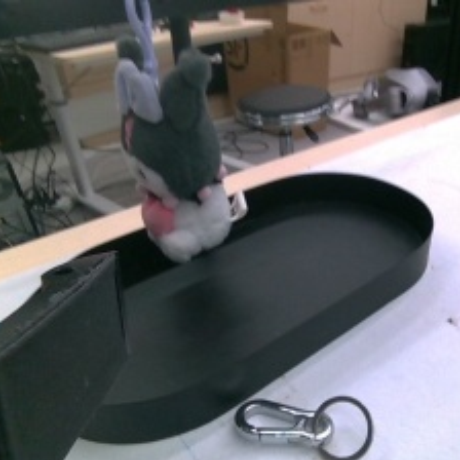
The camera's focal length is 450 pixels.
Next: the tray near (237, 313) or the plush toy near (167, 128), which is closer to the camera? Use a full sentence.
The nearer to the camera, of the tray near (237, 313) and the plush toy near (167, 128), is the plush toy.
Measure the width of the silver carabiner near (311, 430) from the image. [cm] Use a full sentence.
Edge to edge, the silver carabiner near (311, 430) spans 1.8 cm.
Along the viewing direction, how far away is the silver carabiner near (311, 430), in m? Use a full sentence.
In this image, the depth of the silver carabiner near (311, 430) is roughly 0.213 m.
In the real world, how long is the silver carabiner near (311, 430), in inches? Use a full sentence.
In the real world, the longest dimension of the silver carabiner near (311, 430) is about 1.9 in.
